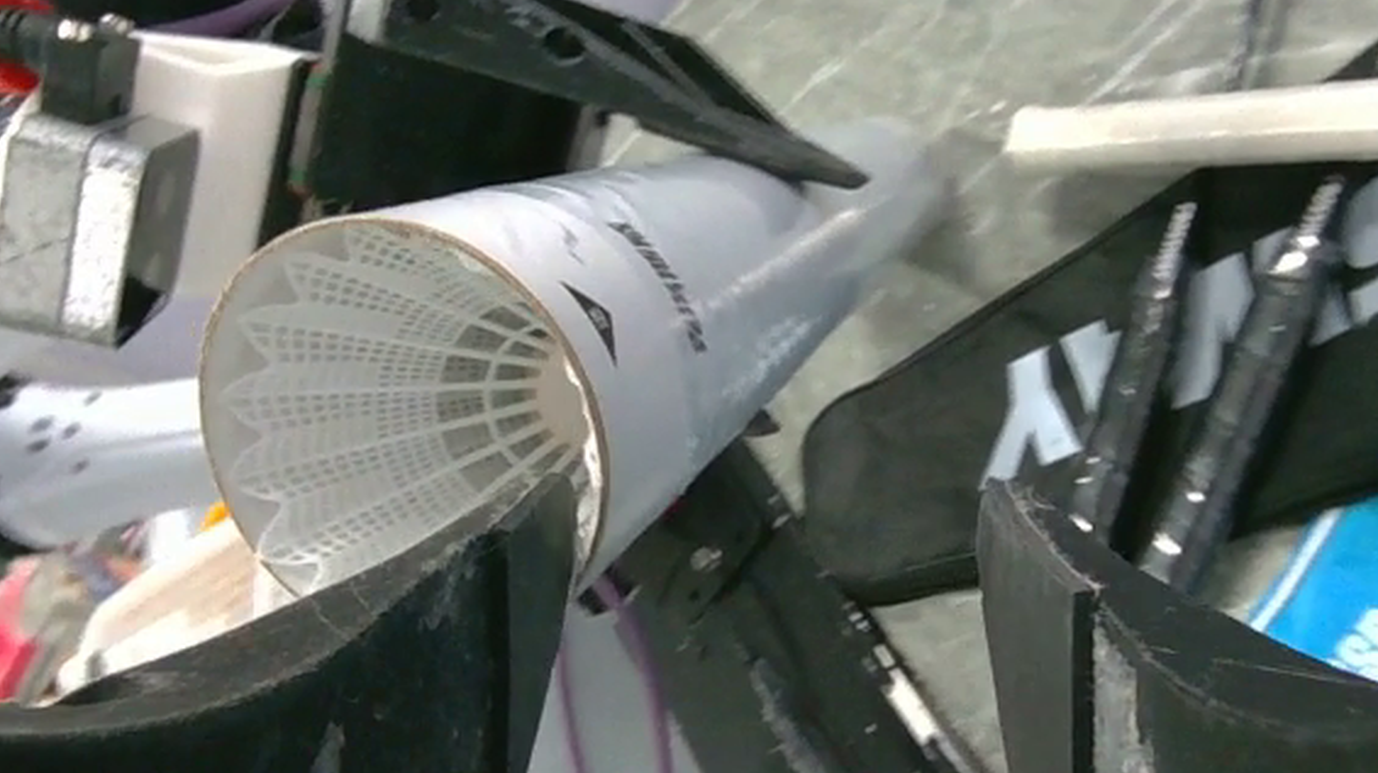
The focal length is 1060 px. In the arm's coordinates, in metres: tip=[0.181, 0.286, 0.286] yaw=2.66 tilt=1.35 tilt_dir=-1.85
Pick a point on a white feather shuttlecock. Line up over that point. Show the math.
White feather shuttlecock: pixel (393, 398)
Spot straight below the gripper: (1365, 680)
Gap right in the picture ~ -0.049 m
Gap up in the picture ~ 0.018 m
Picture right, in the arm's axes = (cos(yaw), sin(yaw)) = (cos(2.66), sin(2.66)) = (-0.886, 0.463)
Picture up, in the arm's axes = (-sin(yaw), cos(yaw)) = (-0.463, -0.886)
Move = gap right * picture right + gap up * picture up = -0.049 * (-0.886, 0.463) + 0.018 * (-0.463, -0.886) = (0.035, -0.039) m
New position = tip + move = (0.181, 0.286) + (0.035, -0.039) = (0.216, 0.247) m
Length of the move = sqrt(0.035**2 + (-0.039)**2) = 0.052 m
Lined up before the move (within 0.02 m)? 0.052 >= 0.02, so no
